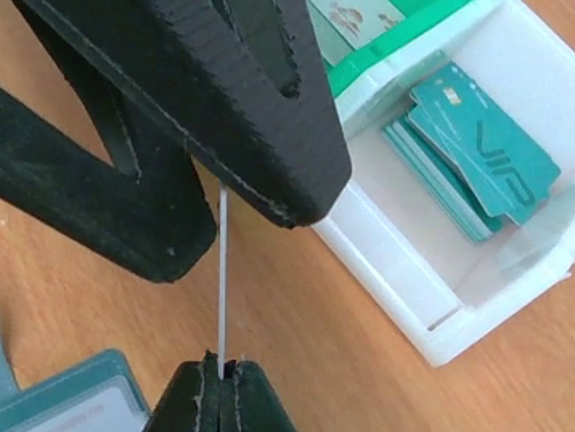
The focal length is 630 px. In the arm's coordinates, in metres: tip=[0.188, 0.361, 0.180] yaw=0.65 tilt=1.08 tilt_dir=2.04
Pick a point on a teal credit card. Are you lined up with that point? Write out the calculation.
Teal credit card: pixel (509, 172)
Spot straight below the gripper: (218, 395)
Offset right in the image ≈ 0.216 m
Offset up in the image ≈ 0.174 m
Image right, in the arm's axes = (cos(yaw), sin(yaw)) = (cos(0.65), sin(0.65)) = (0.796, 0.605)
Image up, in the arm's axes = (-sin(yaw), cos(yaw)) = (-0.605, 0.796)
Move = offset right · image right + offset up · image up = 0.216 · (0.796, 0.605) + 0.174 · (-0.605, 0.796) = (0.067, 0.269) m
Goal = tip + move = (0.188, 0.361) + (0.067, 0.269) = (0.255, 0.630) m
Length of the move = √(0.067² + 0.269²) = 0.277 m
Lined up (within 0.02 m)? 0.277 ≥ 0.02, so no
